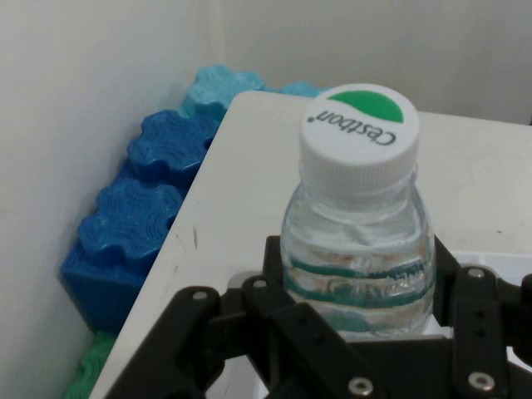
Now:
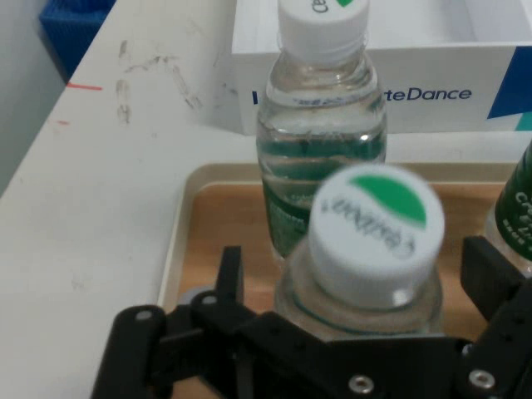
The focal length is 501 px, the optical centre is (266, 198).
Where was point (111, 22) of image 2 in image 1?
[132, 324]
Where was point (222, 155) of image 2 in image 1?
out of view
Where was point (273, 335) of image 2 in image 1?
on the gripper
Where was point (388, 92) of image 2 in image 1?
out of view
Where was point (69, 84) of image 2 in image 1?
out of view
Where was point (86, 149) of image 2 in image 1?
out of view
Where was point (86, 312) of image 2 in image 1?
out of view
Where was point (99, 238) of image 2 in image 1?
out of view
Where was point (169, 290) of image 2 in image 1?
out of view
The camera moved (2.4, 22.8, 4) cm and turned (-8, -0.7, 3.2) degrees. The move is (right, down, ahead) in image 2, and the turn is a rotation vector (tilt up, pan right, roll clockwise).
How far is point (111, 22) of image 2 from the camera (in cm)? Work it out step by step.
In image 1: (132, 324)
Lens distortion: small
With the camera's turn undone = (132, 324) rotated by (8, 0.7, -3.2) degrees = (147, 258)
Disparity in y = 258 - 22 = 236 px
Pixels from centre = 258 - 198 = 60 px
Depth = (focal length × move down - pixels from centre × move ahead) / disparity = (501 × 22.8 - 60 × 4) / 236 = (11422.8 - 240) / 236 = 11182.8 / 236 = 47.4 cm
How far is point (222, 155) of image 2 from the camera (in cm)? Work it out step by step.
In image 1: out of view, so can't triangulate
Depth ≈ 38.2 cm
